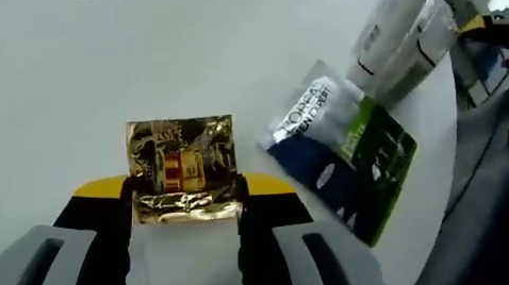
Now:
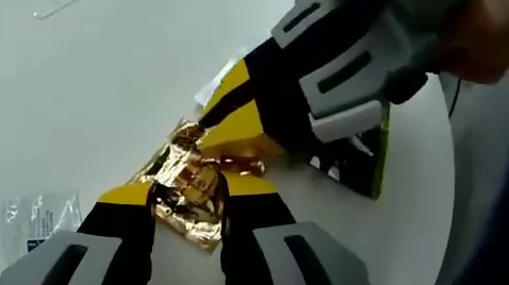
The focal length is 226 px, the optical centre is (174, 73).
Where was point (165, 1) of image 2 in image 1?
out of view
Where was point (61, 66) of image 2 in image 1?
[109, 70]
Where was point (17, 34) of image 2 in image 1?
[54, 13]
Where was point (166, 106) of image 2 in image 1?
hidden
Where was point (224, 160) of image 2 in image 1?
hidden
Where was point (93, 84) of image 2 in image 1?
[148, 102]
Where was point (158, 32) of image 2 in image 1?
[218, 43]
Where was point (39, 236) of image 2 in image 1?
hidden
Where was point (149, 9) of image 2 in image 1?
[207, 7]
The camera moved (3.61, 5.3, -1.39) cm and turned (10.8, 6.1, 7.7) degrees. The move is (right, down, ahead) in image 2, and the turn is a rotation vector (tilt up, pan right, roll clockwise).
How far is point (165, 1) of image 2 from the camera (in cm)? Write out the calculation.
In image 1: out of view, so can't triangulate
Depth by eye: about 30.1 cm
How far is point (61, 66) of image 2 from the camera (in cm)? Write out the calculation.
In image 1: (109, 70)
Lens distortion: too large to triangulate
Depth by eye: about 21.4 cm
